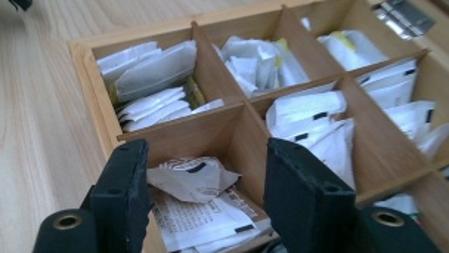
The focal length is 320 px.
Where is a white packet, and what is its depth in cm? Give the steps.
Pixel: (163, 70)
Opposite edges: (116, 96), (195, 54)
Span in pixels = √((195 − 116)² + (96 − 54)²) = 89 px
Actual span ≈ 5.7 cm
Depth = focal length × actual span / span in pixels = 320 × 5.7 / 89 = 20.5 cm
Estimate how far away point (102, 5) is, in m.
0.334
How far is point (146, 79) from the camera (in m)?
0.203
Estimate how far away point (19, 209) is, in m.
0.210
